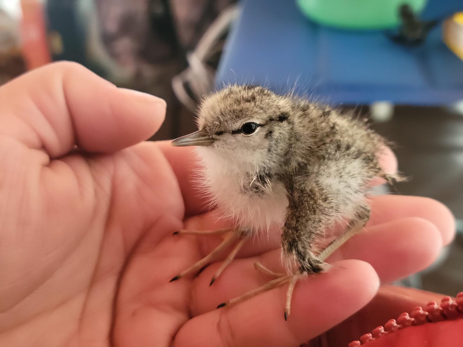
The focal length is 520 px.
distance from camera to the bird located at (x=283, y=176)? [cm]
13.3cm
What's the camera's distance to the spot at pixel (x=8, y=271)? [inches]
4.9in
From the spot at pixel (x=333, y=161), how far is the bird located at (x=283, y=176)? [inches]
0.5in
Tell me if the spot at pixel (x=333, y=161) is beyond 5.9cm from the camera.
Yes
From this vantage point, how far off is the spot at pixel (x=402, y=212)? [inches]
6.2in
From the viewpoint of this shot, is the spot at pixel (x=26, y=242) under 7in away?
Yes
